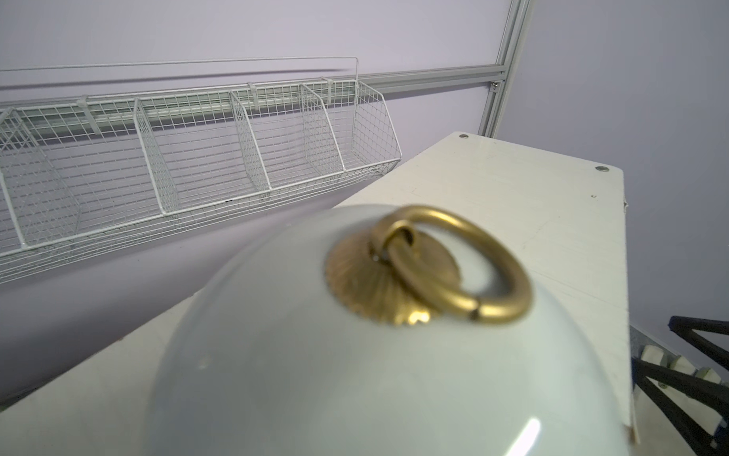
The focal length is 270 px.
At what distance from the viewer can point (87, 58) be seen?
30.4 centimetres

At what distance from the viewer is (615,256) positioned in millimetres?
184

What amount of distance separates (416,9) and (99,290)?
0.709m

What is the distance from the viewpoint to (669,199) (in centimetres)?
49.4

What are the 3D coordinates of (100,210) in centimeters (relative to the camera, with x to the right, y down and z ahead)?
(-37.9, -2.4, 37.9)

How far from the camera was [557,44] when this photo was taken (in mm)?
570

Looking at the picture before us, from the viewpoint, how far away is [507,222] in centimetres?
21.3

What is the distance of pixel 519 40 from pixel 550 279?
2.181ft

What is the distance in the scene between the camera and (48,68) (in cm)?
29.2

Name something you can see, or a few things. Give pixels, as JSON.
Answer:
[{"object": "brass ring", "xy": [452, 264]}]

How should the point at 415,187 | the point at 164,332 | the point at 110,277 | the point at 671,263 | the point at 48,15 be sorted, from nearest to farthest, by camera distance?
the point at 164,332 < the point at 415,187 < the point at 48,15 < the point at 110,277 < the point at 671,263

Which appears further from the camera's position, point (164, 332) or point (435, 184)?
point (435, 184)

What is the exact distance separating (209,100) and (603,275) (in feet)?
1.527

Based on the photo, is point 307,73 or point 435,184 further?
point 307,73

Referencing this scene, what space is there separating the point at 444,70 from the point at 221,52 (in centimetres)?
42.4

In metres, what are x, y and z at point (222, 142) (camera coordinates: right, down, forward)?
(-0.226, -0.127, 0.423)

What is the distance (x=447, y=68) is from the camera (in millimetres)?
575

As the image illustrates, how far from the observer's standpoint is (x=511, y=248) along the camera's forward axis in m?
0.188
